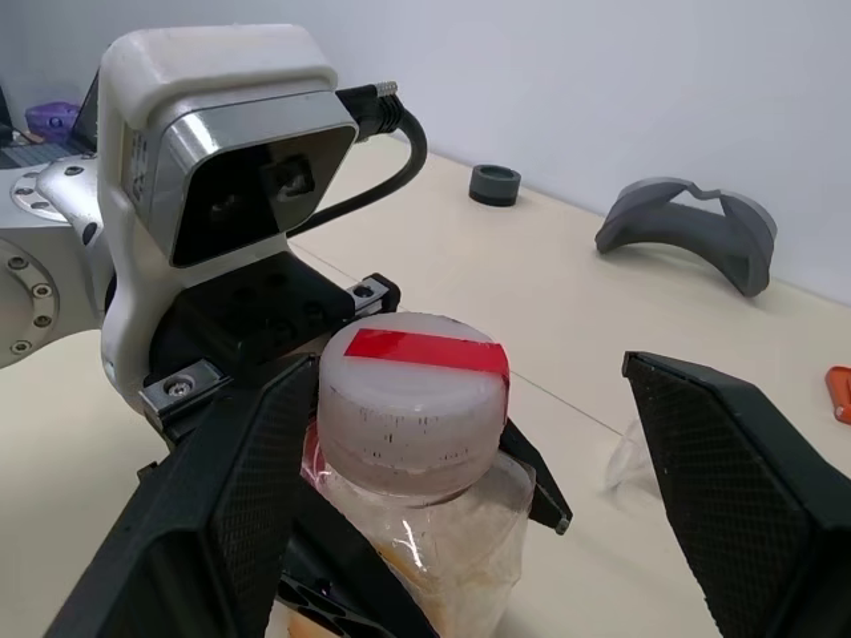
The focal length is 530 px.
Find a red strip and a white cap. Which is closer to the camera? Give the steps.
Red strip: at (370, 344), depth ≈ 12.3 cm
White cap: at (406, 428), depth ≈ 9.8 cm
Comparison: 9.8 < 12.3
Answer: white cap
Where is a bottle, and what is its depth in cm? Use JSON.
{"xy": [406, 457], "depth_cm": 10.1}
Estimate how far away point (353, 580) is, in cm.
9.9
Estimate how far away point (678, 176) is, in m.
0.638
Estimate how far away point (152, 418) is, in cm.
12.4
